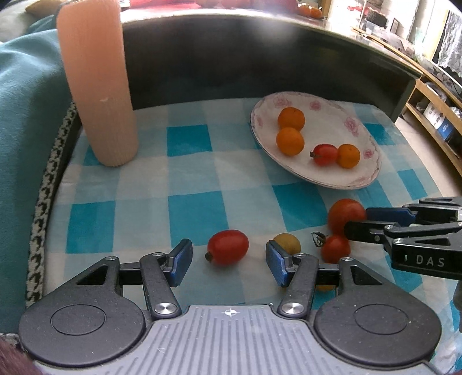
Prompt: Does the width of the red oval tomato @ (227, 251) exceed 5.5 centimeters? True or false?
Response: False.

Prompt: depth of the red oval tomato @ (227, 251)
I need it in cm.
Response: Its depth is about 16.4 centimeters.

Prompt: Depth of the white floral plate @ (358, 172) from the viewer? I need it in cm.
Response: Its depth is about 23.7 centimeters.

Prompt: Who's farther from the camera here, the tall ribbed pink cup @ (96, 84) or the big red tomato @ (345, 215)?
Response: The big red tomato is further away.

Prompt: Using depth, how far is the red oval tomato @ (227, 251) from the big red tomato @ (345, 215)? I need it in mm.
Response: roughly 115 millimeters

